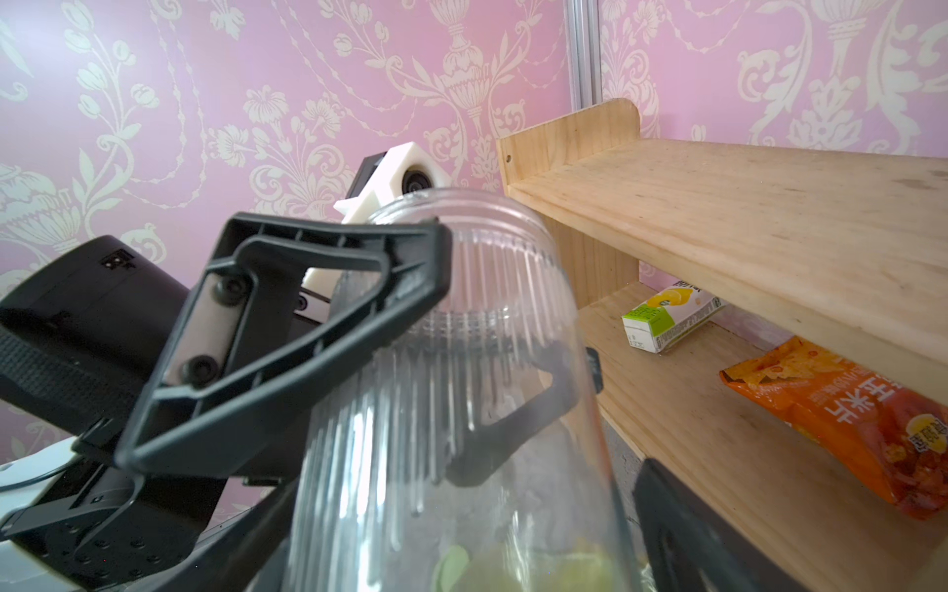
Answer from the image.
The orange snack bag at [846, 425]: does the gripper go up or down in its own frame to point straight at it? down
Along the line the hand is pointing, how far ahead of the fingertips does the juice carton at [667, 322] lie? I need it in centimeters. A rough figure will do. 29
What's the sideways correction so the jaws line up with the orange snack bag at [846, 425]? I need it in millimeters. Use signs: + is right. 297
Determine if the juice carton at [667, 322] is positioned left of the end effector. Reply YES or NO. NO
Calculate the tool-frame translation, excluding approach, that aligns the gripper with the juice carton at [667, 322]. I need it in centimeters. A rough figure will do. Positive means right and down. [23, 13]
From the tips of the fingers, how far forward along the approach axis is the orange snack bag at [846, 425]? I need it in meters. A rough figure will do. 0.13
